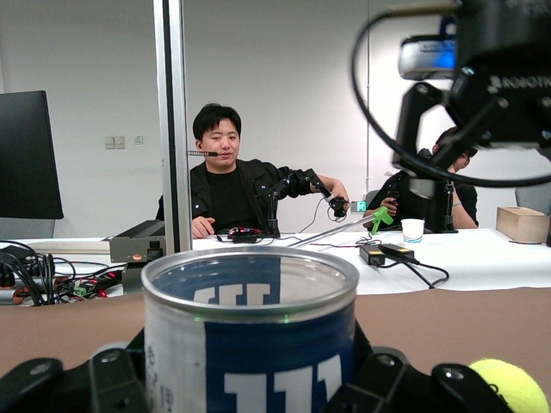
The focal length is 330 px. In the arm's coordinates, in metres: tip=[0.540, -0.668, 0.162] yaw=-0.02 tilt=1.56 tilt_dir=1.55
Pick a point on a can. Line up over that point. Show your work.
Can: pixel (250, 324)
Going straight down, the gripper lands at: (257, 336)
Error right in the picture ~ 0.003 m
Error up in the picture ~ -0.070 m (as if seen from straight overhead; perspective puts the point's pixel above the landing spot)
Picture right, in the arm's axes = (cos(yaw), sin(yaw)) = (cos(-0.02), sin(-0.02)) = (1.000, -0.020)
Picture up, in the arm's axes = (-sin(yaw), cos(yaw)) = (0.020, 1.000)
Move = error right * picture right + error up * picture up = 0.003 * (1.000, -0.020) + (-0.070) * (0.020, 1.000) = (0.002, -0.070) m
Target = tip + move = (0.540, -0.668) + (0.002, -0.070) = (0.542, -0.738) m
Distance to move = sqrt(0.002**2 + (-0.070)**2) = 0.070 m
Lined up already (within 0.02 m)? 0.070 >= 0.02, so no
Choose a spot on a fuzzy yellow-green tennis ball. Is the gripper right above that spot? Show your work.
Fuzzy yellow-green tennis ball: pixel (508, 379)
Going straight down, the gripper lands at: (257, 336)
Error right in the picture ~ 0.213 m
Error up in the picture ~ 0.120 m (as if seen from straight overhead; perspective puts the point's pixel below the landing spot)
Picture right, in the arm's axes = (cos(yaw), sin(yaw)) = (cos(-0.02), sin(-0.02)) = (1.000, -0.020)
Picture up, in the arm's axes = (-sin(yaw), cos(yaw)) = (0.020, 1.000)
Move = error right * picture right + error up * picture up = 0.213 * (1.000, -0.020) + 0.120 * (0.020, 1.000) = (0.215, 0.116) m
Target = tip + move = (0.540, -0.668) + (0.215, 0.116) = (0.755, -0.552) m
Distance to move = sqrt(0.215**2 + 0.116**2) = 0.244 m
Lined up (within 0.02 m)? 0.244 >= 0.02, so no
